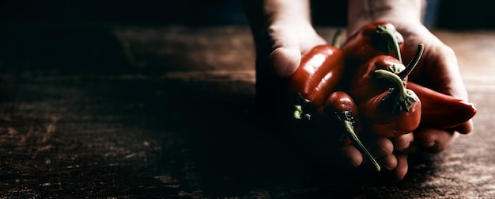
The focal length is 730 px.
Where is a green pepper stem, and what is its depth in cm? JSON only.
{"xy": [358, 142], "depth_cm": 57.5}
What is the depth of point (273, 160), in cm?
65.4
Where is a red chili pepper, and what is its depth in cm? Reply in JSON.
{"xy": [346, 119], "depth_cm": 58.3}
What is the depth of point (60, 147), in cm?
64.5
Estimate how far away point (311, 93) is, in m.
0.631
